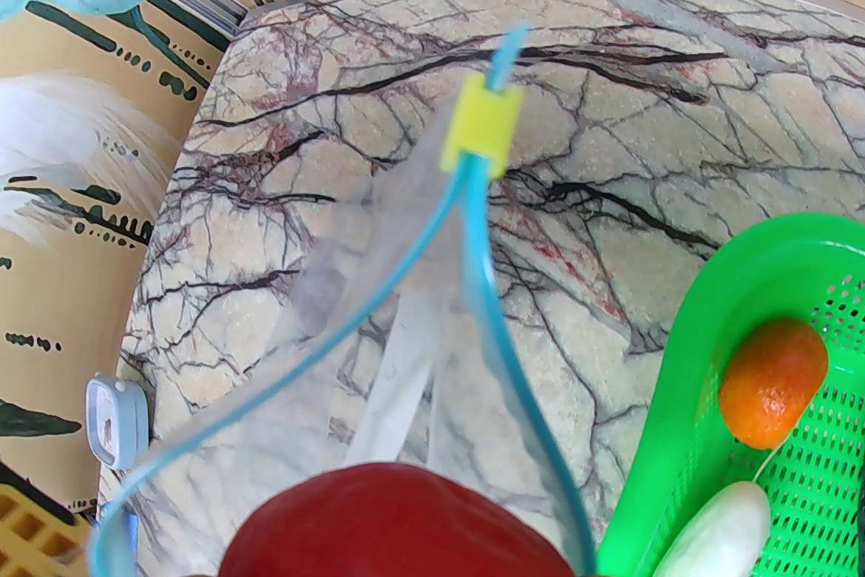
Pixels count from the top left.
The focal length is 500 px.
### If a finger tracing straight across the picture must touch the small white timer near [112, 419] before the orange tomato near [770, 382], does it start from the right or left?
Left.

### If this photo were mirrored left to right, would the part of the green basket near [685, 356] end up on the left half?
Yes.

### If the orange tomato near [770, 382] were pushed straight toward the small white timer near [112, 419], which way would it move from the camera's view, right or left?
Left.

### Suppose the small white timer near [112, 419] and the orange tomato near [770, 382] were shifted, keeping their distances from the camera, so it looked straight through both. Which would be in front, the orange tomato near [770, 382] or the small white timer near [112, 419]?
The orange tomato.

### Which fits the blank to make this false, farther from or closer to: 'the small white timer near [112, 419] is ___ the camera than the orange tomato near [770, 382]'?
Closer to.

